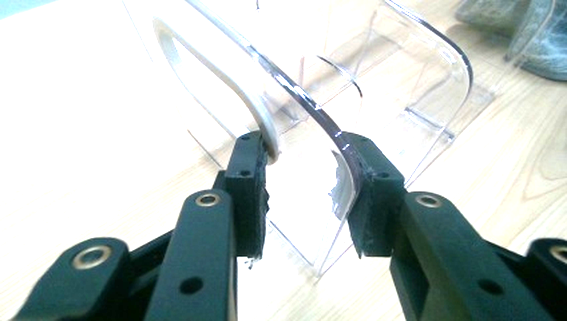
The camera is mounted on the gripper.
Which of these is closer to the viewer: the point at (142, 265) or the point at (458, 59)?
The point at (142, 265).
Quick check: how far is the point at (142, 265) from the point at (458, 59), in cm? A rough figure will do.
About 33cm.
